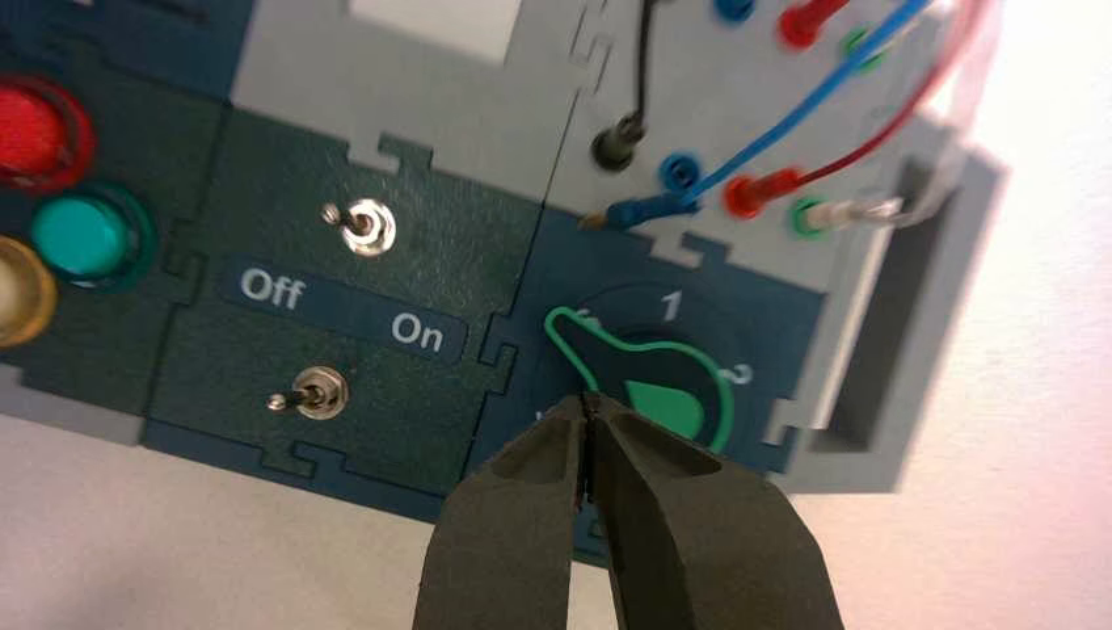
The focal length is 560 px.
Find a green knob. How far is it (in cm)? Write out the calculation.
Pixel: (79, 229)
Opposite edges: (64, 272), (98, 199)
Size in the image = √((98 − 64)² + (272 − 199)²) = 81 px
Real size ≈ 2.3 cm
Depth = focal length × real size / size in the image = 560 × 2.3 / 81 = 15.9 cm
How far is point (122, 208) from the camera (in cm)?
16.4
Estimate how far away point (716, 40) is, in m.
0.177
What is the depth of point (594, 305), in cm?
18.2
